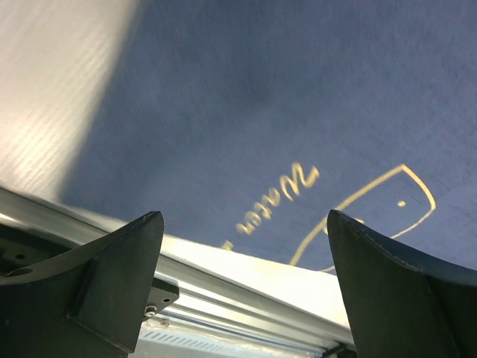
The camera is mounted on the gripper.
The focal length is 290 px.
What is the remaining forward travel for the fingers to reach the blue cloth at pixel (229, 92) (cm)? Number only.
6.9

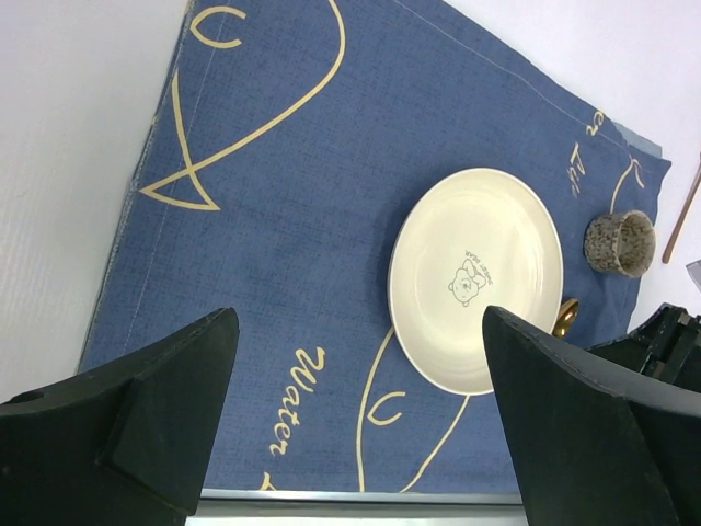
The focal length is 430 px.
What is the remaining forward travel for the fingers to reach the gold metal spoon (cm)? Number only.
17.2

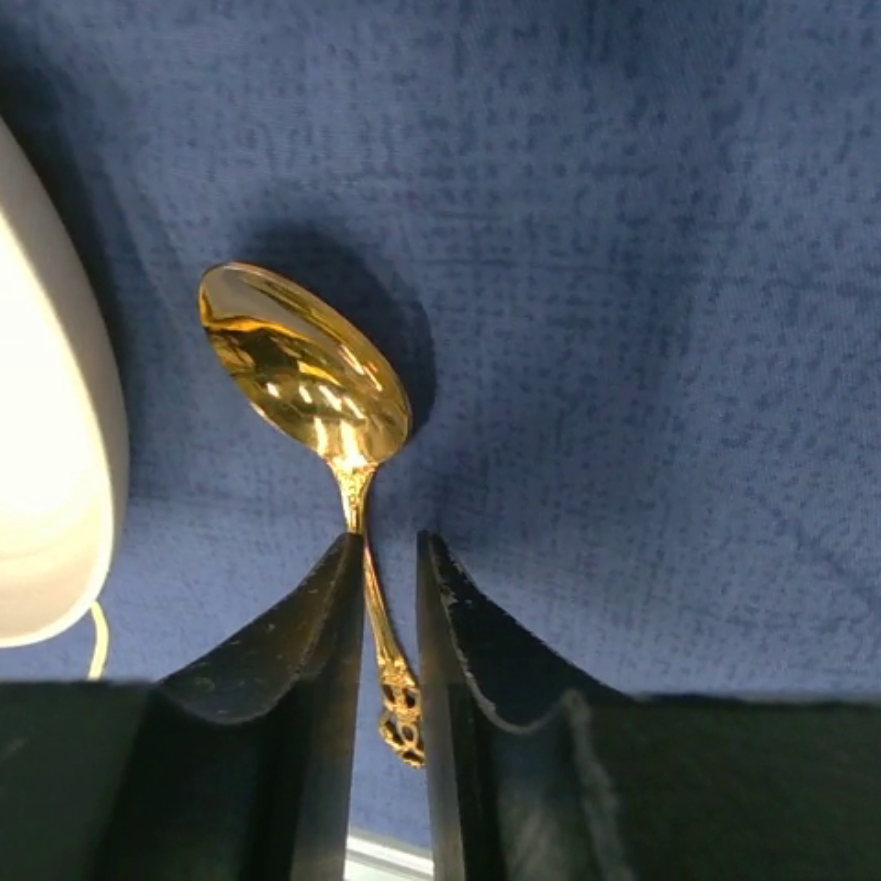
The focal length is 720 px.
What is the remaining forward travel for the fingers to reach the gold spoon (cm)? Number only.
0.7

